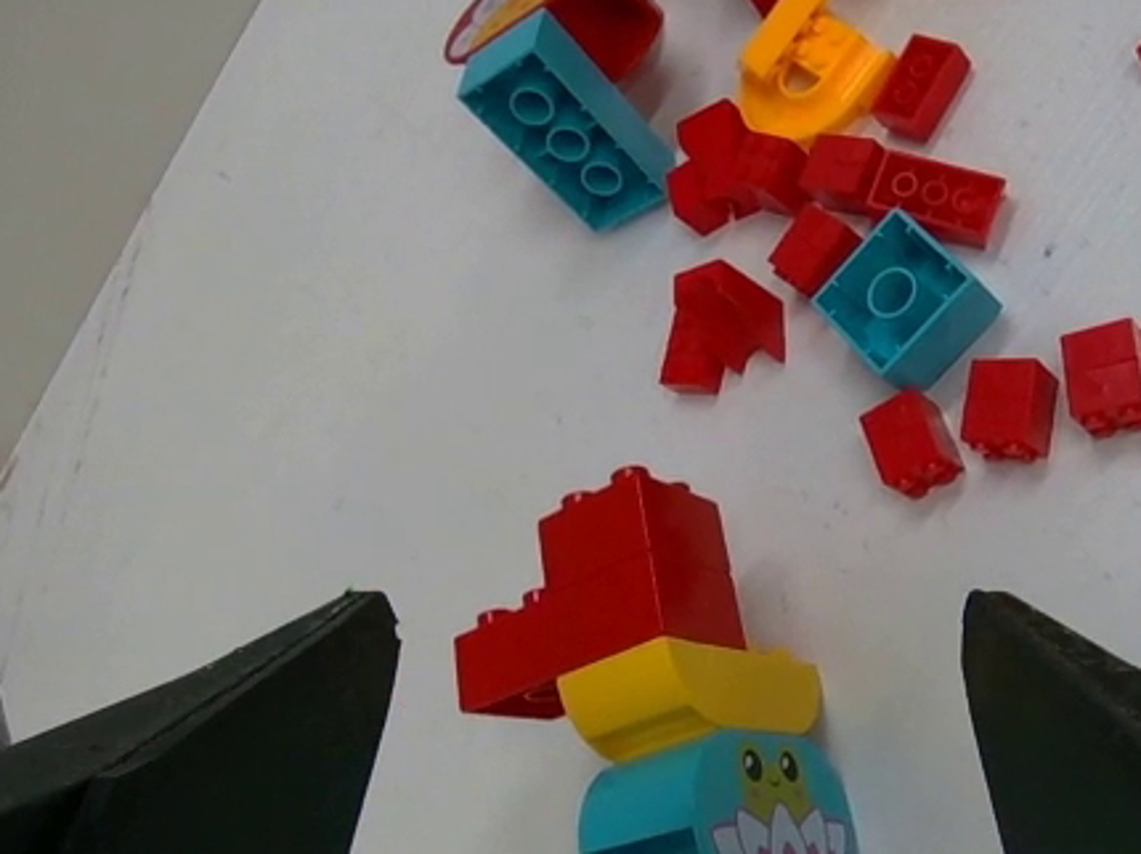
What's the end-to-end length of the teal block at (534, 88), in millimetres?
67 millimetres.

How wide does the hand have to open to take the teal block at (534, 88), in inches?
1.4 inches.

